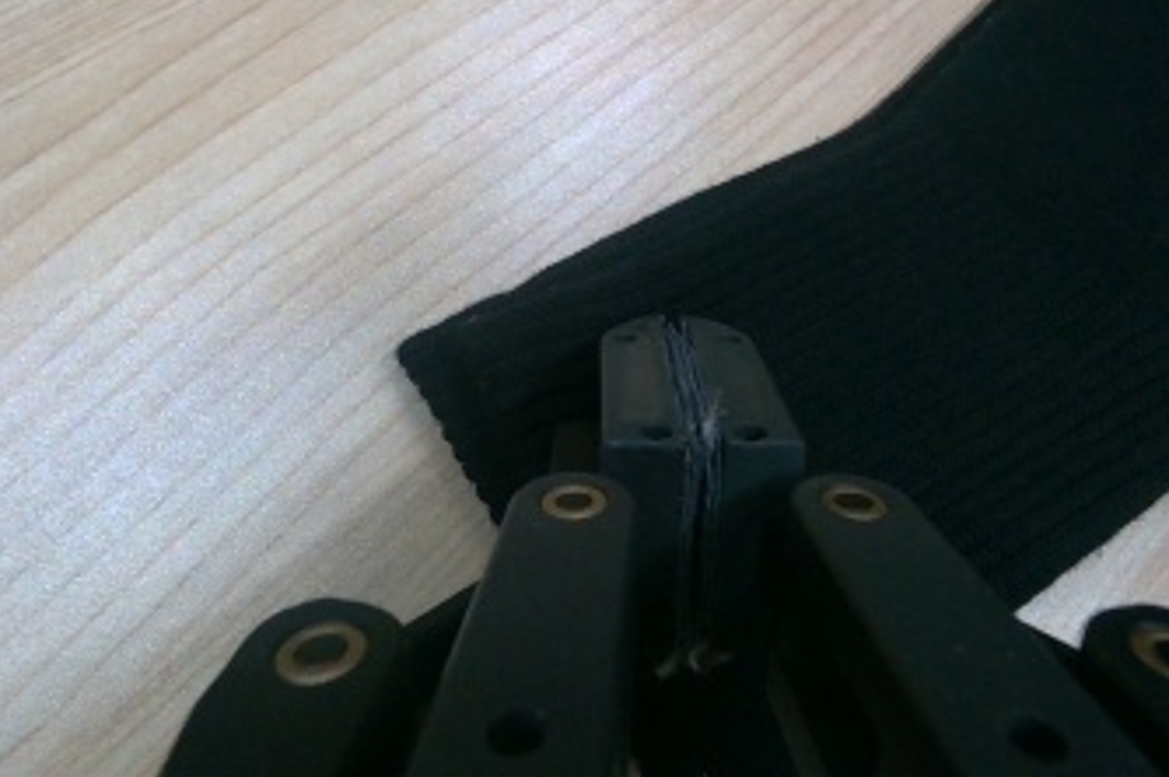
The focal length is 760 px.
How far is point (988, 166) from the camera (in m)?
0.13
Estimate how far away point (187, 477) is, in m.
0.11
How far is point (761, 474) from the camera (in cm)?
7.8
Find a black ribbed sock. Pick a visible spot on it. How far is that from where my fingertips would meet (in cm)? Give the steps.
Where the fingertips would meet: at (667, 401), depth ≈ 11.2 cm
Black ribbed sock: at (1023, 278), depth ≈ 11.8 cm
Ahead = object depth − fingertip depth = 11.8 − 11.2 = 0.6 cm
Right of the fingertips ≈ 5.7 cm
Down from the fingertips ≈ -1.9 cm
Total distance = √(ahead² + right² + down²) = √(0.6² + 5.7² + (-1.9)²) = 6.0 cm
